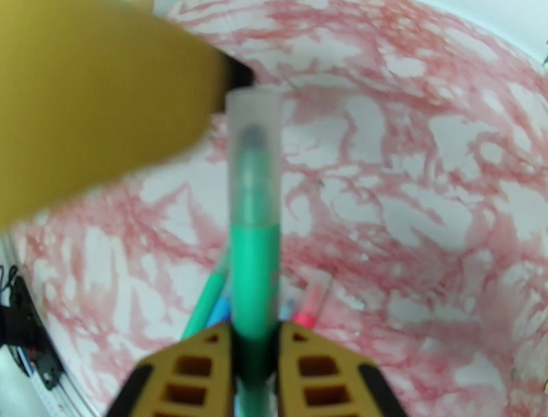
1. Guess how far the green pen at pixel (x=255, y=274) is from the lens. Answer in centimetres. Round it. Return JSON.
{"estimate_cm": 8}
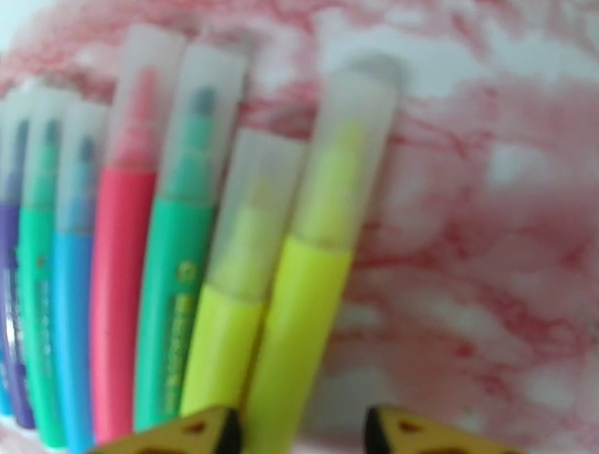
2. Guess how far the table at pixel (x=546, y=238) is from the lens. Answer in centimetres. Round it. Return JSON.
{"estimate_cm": 8}
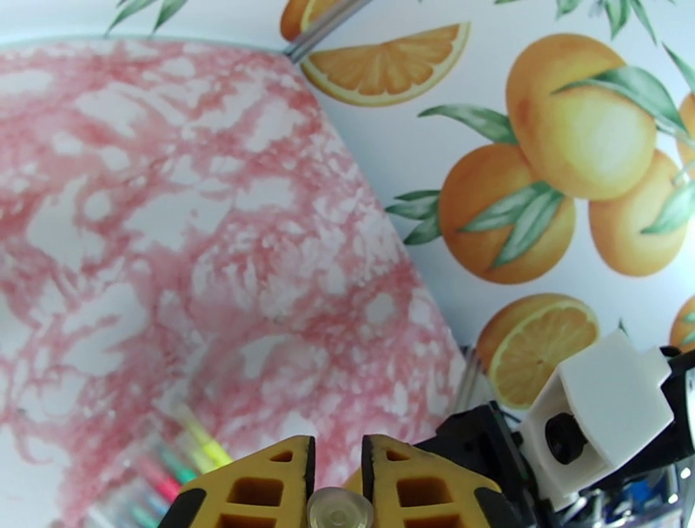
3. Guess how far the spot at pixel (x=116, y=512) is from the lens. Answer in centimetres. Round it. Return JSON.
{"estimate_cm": 17}
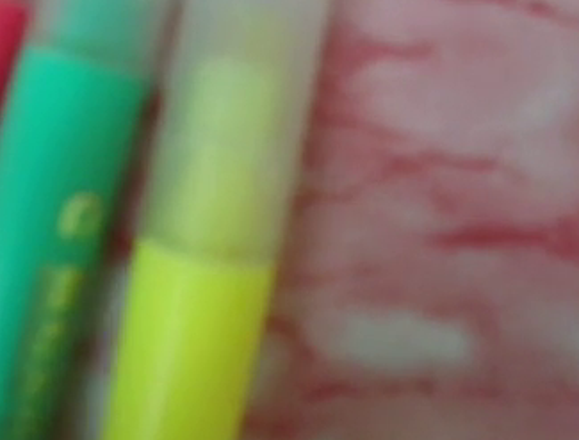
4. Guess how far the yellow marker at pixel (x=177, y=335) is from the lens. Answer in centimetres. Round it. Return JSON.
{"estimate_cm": 7}
